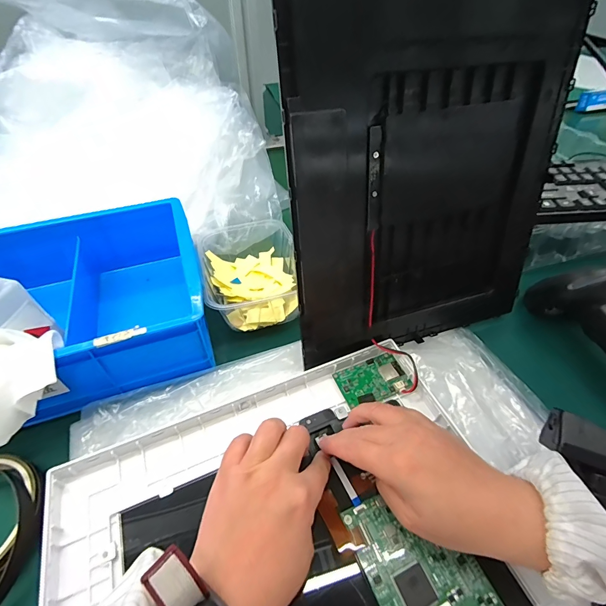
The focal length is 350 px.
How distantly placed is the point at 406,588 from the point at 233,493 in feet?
0.409

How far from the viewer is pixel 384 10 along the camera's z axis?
0.198 meters

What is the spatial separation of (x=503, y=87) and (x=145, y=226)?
37.9 cm

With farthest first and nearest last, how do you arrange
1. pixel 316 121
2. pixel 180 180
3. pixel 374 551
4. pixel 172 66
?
pixel 172 66 → pixel 180 180 → pixel 374 551 → pixel 316 121

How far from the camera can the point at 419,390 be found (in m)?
0.325

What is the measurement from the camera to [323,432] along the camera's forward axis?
0.987 ft

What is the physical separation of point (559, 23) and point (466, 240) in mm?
166

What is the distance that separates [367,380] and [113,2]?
58.2 centimetres

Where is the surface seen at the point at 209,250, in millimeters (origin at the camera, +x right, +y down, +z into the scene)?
(-119, -68, 444)

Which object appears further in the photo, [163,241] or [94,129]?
[94,129]

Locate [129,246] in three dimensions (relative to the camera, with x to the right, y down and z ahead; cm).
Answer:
(-21.1, -7.0, 42.4)

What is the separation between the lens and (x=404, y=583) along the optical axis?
9.08 inches

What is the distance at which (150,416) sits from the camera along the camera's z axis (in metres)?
0.315

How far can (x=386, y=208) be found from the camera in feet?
0.903

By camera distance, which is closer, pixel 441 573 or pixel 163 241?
pixel 441 573

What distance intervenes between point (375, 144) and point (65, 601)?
366mm

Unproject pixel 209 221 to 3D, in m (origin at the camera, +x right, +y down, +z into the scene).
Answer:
(-0.128, -0.113, 0.477)

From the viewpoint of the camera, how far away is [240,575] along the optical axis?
193mm

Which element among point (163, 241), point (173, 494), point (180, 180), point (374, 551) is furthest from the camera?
point (180, 180)

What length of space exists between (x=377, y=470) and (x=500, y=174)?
9.83 inches

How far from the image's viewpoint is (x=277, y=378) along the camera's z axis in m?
0.336

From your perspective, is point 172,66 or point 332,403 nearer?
point 332,403

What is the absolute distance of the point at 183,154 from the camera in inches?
20.16
